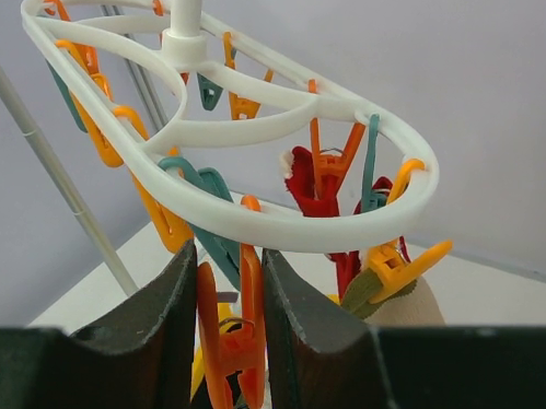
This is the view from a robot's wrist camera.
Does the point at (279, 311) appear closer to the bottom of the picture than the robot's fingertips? Yes.
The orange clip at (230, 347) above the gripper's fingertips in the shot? No.
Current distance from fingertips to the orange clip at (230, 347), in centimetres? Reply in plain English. The orange clip at (230, 347) sits 3.2 centimeters from the gripper's fingertips.
